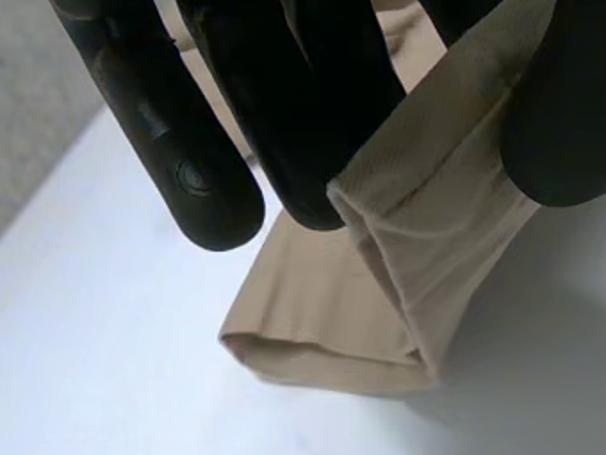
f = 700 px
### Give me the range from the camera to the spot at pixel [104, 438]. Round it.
Looks like 0.39 metres.

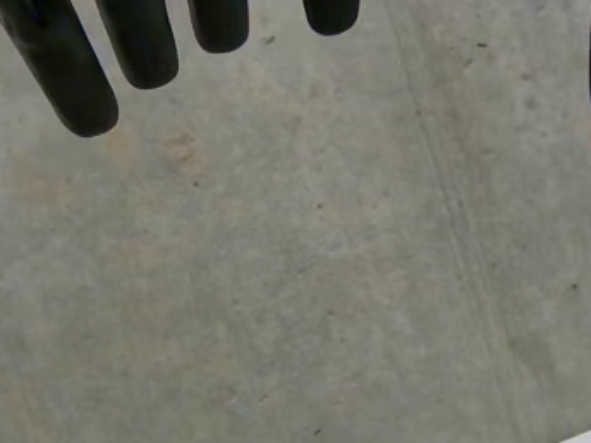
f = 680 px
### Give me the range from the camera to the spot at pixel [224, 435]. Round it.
Looks like 0.67 metres.

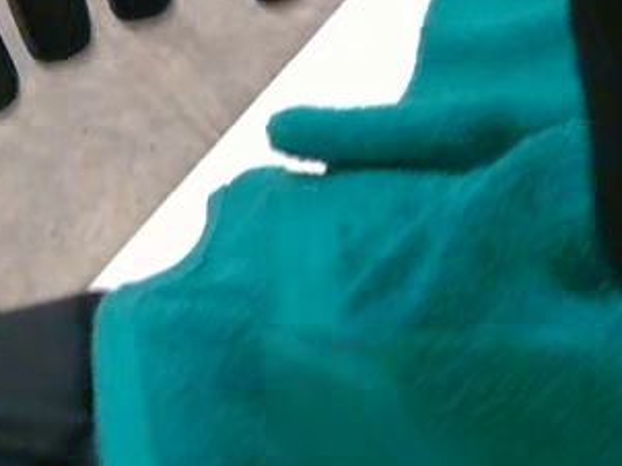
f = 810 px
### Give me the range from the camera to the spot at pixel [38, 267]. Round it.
Looks like 0.63 metres.

